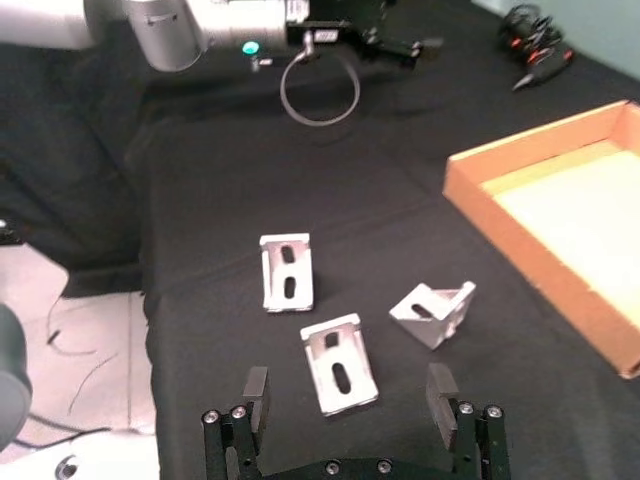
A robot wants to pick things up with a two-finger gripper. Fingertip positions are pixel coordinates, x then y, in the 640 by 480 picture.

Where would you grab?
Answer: [[400, 337], [453, 287]]

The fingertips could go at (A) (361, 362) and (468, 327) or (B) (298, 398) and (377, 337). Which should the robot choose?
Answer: B

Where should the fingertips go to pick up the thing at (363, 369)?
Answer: [[296, 383], [381, 355]]

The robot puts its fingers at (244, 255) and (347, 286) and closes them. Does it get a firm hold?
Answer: Yes

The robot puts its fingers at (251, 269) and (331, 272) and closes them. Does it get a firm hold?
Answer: Yes

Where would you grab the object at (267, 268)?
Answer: [[252, 280], [327, 277]]

